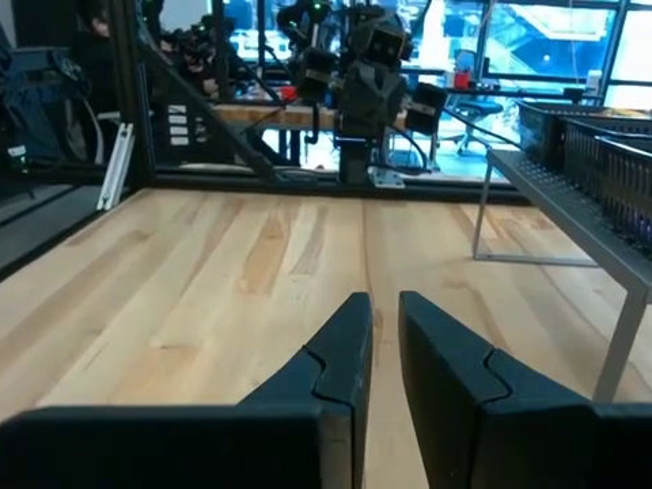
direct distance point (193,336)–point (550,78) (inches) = 146.6
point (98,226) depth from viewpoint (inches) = 23.8
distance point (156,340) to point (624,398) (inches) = 14.9
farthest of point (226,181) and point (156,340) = point (226,181)
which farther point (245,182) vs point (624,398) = point (245,182)
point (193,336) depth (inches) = 15.5
